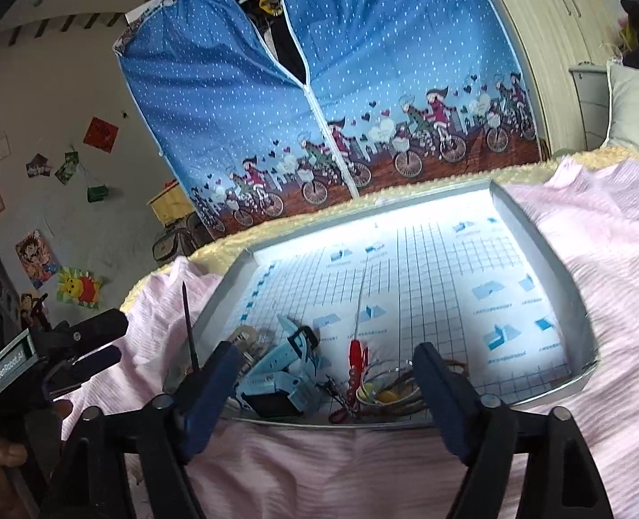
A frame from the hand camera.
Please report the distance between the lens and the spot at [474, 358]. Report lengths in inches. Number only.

6.0

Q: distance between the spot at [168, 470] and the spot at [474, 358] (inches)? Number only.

6.9

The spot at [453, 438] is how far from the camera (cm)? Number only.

6.1

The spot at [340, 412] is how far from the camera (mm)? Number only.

164

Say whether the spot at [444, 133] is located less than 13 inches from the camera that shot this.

No

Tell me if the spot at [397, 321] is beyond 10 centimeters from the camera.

Yes

